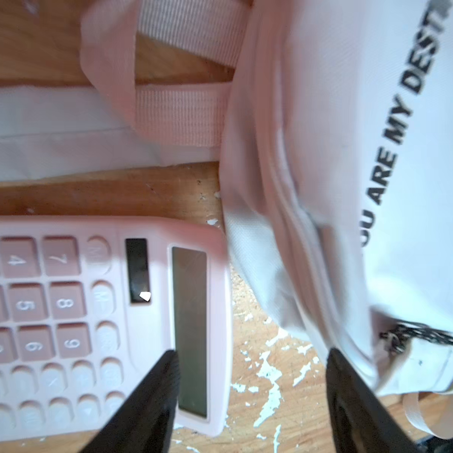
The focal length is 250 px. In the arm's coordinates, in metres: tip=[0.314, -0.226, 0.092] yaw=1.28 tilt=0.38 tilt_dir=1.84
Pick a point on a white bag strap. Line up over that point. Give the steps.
White bag strap: pixel (173, 114)
Going straight down, the gripper lands at: (226, 310)
Error right in the picture: about -0.017 m
Error up in the picture: about 0.087 m
Picture right, in the arm's axes = (cos(yaw), sin(yaw)) = (cos(1.28), sin(1.28)) = (0.287, 0.958)
Picture up, in the arm's axes = (-sin(yaw), cos(yaw)) = (-0.958, 0.287)
Move = error right * picture right + error up * picture up = -0.017 * (0.287, 0.958) + 0.087 * (-0.958, 0.287) = (-0.088, 0.009) m
New position = tip + move = (0.314, -0.226) + (-0.088, 0.009) = (0.226, -0.217) m
Distance to move = sqrt((-0.088)^2 + 0.009^2) = 0.088 m
Already lined up (within 0.02 m)? 0.088 >= 0.02, so no
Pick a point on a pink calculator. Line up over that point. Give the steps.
Pink calculator: pixel (50, 305)
Going straight down, the gripper lands at: (226, 310)
Error right in the picture: about -0.081 m
Error up in the picture: about 0.003 m
Picture right, in the arm's axes = (cos(yaw), sin(yaw)) = (cos(1.28), sin(1.28)) = (0.287, 0.958)
Picture up, in the arm's axes = (-sin(yaw), cos(yaw)) = (-0.958, 0.287)
Move = error right * picture right + error up * picture up = -0.081 * (0.287, 0.958) + 0.003 * (-0.958, 0.287) = (-0.026, -0.077) m
New position = tip + move = (0.314, -0.226) + (-0.026, -0.077) = (0.288, -0.303) m
Distance to move = sqrt((-0.026)^2 + (-0.077)^2) = 0.081 m
Already lined up (within 0.02 m)? 0.081 >= 0.02, so no
